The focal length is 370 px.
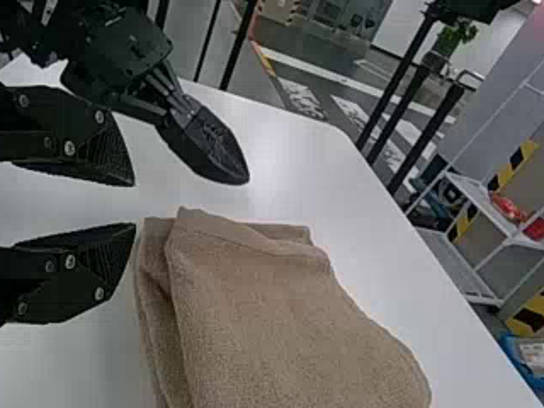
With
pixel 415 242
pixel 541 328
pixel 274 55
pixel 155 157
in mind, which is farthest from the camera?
pixel 274 55

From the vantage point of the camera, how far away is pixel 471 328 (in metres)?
0.411

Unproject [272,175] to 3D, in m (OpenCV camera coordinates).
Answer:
(0.001, -0.040, 0.528)

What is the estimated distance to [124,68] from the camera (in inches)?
10.98

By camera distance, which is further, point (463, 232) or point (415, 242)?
point (463, 232)

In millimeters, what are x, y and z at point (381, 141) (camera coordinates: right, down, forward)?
(698, -397, 2376)

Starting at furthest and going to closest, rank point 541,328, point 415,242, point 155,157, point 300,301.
point 541,328
point 415,242
point 155,157
point 300,301

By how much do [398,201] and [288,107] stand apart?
1.411 metres

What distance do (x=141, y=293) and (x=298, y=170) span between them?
35.2 centimetres

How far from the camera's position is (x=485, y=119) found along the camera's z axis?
226.3cm

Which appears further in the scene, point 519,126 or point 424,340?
point 519,126

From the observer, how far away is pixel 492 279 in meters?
2.045

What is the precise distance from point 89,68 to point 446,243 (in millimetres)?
2365

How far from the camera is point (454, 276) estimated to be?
2.011 meters

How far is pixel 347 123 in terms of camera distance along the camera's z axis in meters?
3.831

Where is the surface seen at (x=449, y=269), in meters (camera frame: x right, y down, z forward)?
(0.973, 0.359, 2.048)

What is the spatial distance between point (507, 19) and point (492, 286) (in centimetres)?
761.7

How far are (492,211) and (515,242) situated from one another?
196 millimetres

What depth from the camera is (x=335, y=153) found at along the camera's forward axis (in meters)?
0.685

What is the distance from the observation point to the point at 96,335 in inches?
9.76

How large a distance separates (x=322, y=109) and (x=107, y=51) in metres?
3.710

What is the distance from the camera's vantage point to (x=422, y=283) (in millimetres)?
449

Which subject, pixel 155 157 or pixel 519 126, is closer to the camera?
pixel 155 157
